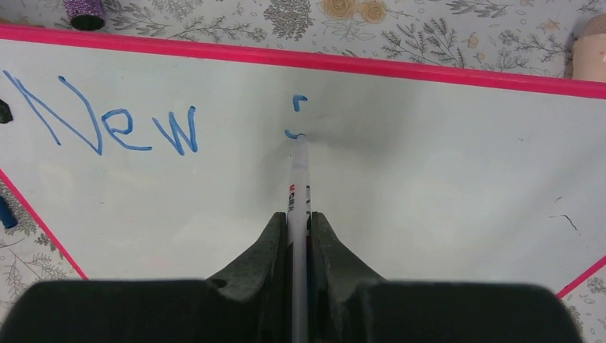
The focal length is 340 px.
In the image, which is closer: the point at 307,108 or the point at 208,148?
the point at 307,108

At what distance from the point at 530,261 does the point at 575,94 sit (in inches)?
5.30

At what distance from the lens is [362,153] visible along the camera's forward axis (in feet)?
0.606

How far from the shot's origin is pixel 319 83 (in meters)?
0.158

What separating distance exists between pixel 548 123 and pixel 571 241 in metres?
0.103

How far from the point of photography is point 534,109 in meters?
0.155

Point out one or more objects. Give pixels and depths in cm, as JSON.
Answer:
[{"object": "white marker", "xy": [299, 182], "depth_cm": 14.3}]

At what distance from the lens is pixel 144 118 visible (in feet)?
0.600

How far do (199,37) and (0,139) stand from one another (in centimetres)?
25.2

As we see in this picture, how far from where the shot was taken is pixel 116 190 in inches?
8.94

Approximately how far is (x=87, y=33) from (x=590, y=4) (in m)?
0.505

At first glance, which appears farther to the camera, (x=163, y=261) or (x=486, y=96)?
(x=163, y=261)

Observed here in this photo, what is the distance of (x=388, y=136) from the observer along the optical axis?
17.5cm

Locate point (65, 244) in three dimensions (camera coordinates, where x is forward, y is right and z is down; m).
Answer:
(0.284, -0.204, 0.063)

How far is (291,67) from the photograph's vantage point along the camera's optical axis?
154mm

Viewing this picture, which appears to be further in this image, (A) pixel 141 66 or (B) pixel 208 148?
(B) pixel 208 148

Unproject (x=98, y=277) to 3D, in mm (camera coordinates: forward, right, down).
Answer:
(318, -196, 102)

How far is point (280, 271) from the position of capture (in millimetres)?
79
